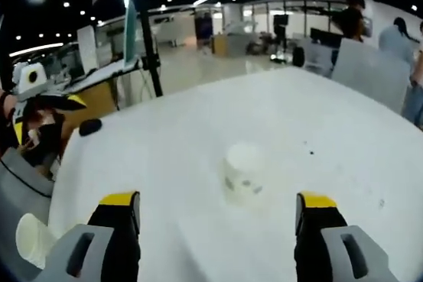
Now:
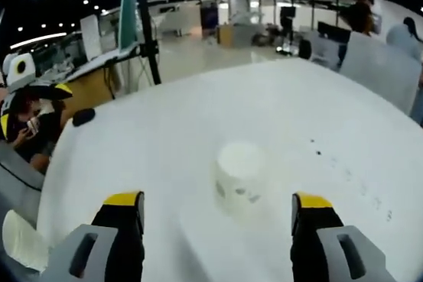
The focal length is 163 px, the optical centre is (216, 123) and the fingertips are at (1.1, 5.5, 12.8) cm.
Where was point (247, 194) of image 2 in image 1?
[250, 194]
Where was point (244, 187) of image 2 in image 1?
[247, 187]
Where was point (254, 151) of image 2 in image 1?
[253, 154]
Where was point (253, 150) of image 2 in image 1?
[252, 153]
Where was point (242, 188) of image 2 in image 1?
[246, 187]
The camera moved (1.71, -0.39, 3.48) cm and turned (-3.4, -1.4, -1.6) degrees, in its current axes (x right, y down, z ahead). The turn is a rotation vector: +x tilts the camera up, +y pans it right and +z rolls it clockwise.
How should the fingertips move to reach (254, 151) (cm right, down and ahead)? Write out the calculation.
Match in image 1: (253, 154)
Lens distortion: small
Without the rotation = (253, 154) rotated by (3.4, 1.4, 1.6) degrees = (256, 145)
Shift in y = 145 - 151 = -6 px, too small to triangulate
Depth ≈ 17.4 cm
Right of the camera ≈ 4.2 cm
Down from the camera ≈ 3.1 cm
Offset = (right, down, depth) - fingertips = (4.2, 3.1, 17.4) - (1.1, 5.5, 12.8) = (3.1, -2.4, 4.6) cm
Is that point where the fingertips would close? no
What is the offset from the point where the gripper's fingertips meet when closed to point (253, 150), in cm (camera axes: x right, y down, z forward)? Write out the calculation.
Match in image 1: (252, 153)
Lens distortion: small
Without the rotation = (252, 153) rotated by (3.4, 1.4, 1.6) degrees = (255, 144)
Shift in y = 144 - 150 = -6 px, too small to triangulate
Depth ≈ 17.5 cm
Right of the camera ≈ 4.1 cm
Down from the camera ≈ 3.1 cm
Offset = (right, down, depth) - fingertips = (4.1, 3.1, 17.5) - (1.1, 5.5, 12.8) = (3.0, -2.4, 4.7) cm
Is that point where the fingertips would close? no
